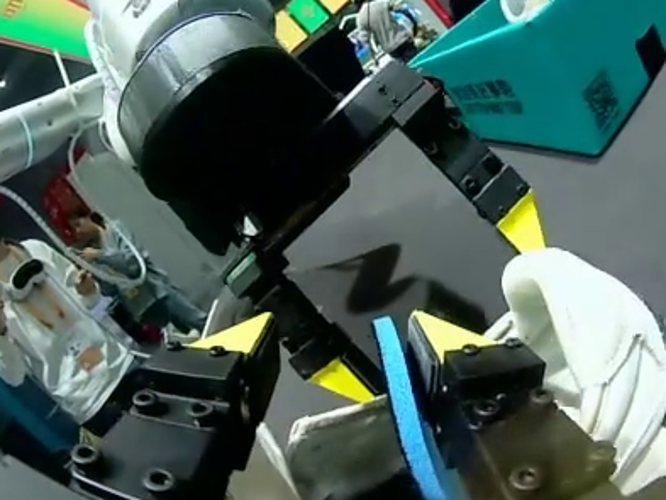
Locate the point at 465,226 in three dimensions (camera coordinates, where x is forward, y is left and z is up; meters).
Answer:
(0.357, -0.137, 0.022)

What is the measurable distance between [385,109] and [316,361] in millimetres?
114

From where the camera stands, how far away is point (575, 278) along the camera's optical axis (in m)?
0.083

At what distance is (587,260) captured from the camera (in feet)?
0.674

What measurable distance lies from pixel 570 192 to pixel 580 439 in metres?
0.275

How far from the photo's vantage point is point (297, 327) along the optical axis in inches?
6.59

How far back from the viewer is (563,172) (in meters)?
0.284

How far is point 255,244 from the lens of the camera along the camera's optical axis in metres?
0.171

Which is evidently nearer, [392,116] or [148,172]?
[148,172]

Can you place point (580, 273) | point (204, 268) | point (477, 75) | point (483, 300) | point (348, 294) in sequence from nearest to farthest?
point (580, 273)
point (483, 300)
point (477, 75)
point (348, 294)
point (204, 268)

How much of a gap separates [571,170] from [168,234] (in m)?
5.125

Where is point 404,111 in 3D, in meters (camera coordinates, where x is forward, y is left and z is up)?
(0.130, -0.028, 0.054)

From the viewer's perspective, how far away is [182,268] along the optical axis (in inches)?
186.53

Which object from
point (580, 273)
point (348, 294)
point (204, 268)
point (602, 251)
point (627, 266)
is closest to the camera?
point (580, 273)

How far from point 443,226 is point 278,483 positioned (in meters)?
0.312

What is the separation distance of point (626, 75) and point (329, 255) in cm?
48.1

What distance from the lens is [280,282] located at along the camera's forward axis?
0.172 metres

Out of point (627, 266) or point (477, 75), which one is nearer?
point (627, 266)

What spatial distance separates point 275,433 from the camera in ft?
1.062

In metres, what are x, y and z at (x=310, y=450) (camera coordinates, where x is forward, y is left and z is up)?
(0.127, 0.009, -0.080)

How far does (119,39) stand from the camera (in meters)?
0.145

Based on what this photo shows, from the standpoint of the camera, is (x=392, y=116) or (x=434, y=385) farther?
(x=392, y=116)

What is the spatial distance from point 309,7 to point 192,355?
7513mm
